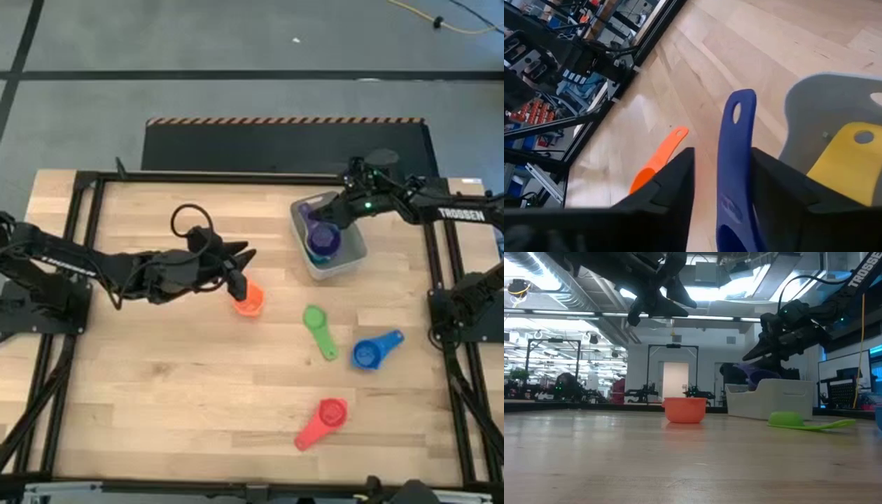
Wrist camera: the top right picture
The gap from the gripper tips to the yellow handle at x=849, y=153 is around 8.0 cm.
